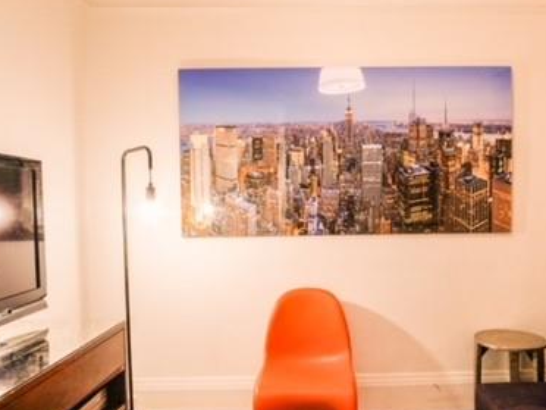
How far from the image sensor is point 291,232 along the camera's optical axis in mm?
2930

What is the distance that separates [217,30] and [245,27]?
0.57 feet

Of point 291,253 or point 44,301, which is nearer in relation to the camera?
point 44,301

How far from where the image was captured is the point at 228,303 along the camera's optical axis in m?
2.99

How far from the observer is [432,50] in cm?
287

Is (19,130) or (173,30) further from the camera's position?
(173,30)

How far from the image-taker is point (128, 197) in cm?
305

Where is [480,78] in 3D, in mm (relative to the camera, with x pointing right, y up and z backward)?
(1295, 786, -2817)

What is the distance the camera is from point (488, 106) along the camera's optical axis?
2.82 meters

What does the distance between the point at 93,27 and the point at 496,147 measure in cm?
262

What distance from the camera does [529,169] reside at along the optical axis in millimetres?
2818

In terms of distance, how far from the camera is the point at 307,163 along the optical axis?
290cm

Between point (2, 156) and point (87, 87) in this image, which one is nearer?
point (2, 156)

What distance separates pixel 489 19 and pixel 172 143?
2.13 m

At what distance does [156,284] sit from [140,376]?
23.6 inches

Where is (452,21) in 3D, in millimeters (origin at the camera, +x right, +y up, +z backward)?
(1129, 1147, -2864)

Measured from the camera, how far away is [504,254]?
2.83 m

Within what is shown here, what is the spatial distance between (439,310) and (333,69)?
5.43ft

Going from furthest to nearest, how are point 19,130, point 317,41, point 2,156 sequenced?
point 317,41, point 19,130, point 2,156

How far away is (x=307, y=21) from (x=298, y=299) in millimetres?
1709

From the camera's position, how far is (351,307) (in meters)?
2.90

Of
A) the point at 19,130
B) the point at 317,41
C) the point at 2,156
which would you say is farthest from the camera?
the point at 317,41

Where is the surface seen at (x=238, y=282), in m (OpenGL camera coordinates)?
(-0.21, -0.50, -2.98)
